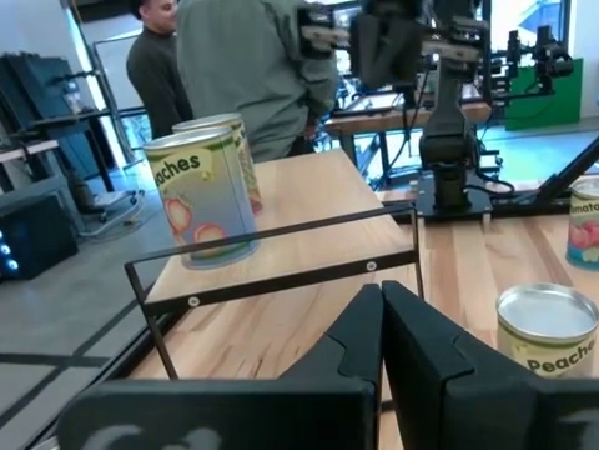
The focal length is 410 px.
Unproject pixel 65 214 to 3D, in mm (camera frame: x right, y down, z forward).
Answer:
(-1750, -79, 3222)

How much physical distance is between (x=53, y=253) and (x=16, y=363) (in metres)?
1.25

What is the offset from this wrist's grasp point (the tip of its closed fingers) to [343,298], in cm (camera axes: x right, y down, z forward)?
(3.6, 7.3, 40.7)

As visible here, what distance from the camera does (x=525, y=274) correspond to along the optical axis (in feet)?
1.57

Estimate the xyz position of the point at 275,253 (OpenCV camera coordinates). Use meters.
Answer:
(-0.019, 0.023, 0.329)

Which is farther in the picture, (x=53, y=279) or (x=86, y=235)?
(x=86, y=235)

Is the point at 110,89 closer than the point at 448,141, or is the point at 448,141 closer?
the point at 448,141

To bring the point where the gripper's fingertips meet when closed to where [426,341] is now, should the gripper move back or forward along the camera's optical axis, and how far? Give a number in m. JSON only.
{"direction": "back", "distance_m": 0.039}

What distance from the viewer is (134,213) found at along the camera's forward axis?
12.748ft

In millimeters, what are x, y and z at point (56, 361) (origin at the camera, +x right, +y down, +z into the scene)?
(-1095, 622, 1936)

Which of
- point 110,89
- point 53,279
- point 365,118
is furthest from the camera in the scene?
point 110,89

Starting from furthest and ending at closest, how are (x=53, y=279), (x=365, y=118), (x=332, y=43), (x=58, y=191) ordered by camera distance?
(x=58, y=191) > (x=53, y=279) > (x=365, y=118) > (x=332, y=43)

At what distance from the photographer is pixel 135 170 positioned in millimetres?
4310

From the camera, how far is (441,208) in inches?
26.42

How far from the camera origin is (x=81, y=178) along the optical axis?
3823 mm

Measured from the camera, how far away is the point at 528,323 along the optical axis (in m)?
0.27

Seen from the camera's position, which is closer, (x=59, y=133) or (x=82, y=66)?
(x=59, y=133)

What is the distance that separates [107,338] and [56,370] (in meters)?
0.24

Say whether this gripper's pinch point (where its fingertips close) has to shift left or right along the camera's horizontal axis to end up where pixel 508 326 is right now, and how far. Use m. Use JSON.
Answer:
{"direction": "right", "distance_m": 0.127}

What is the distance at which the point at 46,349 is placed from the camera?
2.06 metres

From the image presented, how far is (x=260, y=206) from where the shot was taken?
0.45m

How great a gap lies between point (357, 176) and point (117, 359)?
0.34m

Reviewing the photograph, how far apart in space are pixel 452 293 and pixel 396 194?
0.35 meters

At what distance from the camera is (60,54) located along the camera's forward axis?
169.02 inches

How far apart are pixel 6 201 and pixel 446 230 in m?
3.34

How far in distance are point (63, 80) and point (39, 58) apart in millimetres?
271

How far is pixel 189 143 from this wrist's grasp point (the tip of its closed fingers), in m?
0.23
